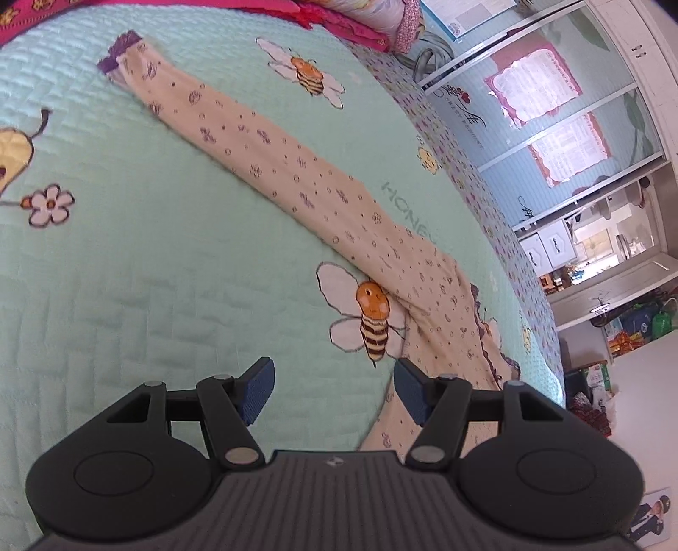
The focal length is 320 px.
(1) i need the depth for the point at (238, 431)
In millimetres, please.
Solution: About 69 millimetres
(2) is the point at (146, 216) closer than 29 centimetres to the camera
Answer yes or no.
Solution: Yes
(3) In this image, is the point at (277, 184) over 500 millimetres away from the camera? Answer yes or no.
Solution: No
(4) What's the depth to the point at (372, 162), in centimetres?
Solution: About 44.8 centimetres
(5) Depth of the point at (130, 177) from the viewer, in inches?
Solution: About 6.9 inches
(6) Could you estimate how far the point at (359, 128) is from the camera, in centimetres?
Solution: About 47.0 centimetres
